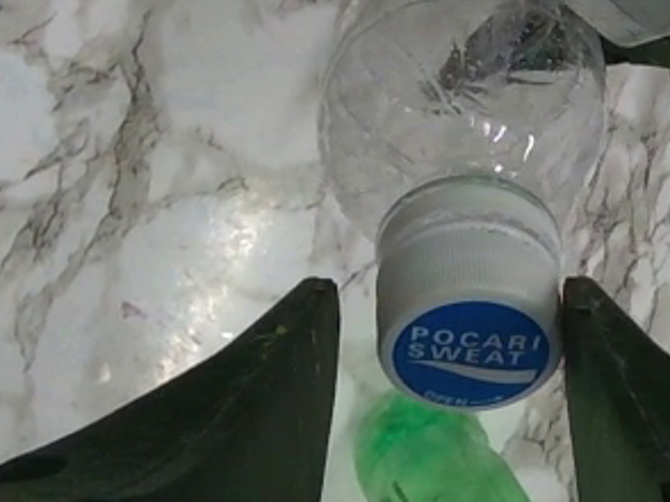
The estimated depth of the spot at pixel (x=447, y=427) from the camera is 39.6 centimetres.
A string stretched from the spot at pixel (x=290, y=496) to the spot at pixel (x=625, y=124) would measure 34.8 centimetres.
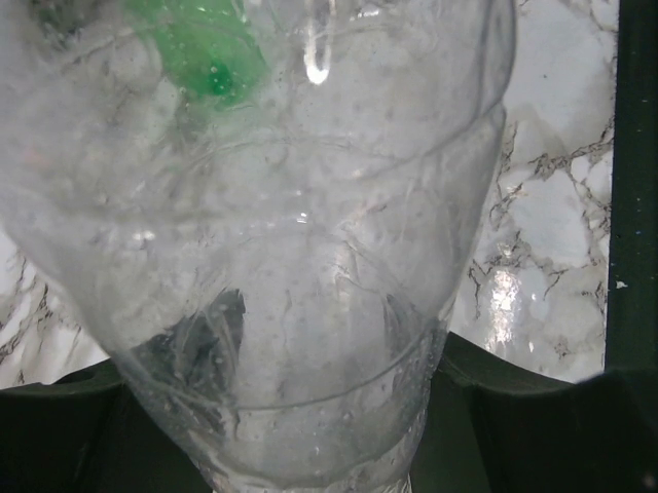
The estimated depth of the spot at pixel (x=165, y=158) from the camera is 26.5 centimetres.
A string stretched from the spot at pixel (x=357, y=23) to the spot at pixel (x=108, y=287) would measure 25.0 centimetres.
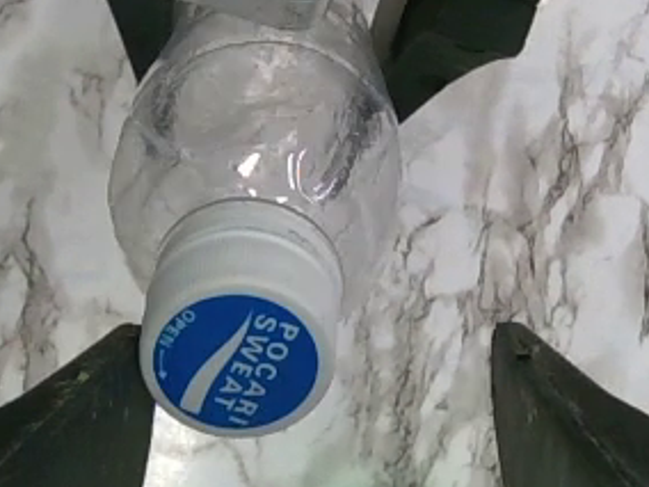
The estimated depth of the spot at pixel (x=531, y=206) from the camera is 45.8 centimetres.
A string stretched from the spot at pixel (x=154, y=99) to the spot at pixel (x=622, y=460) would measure 11.8 centimetres.
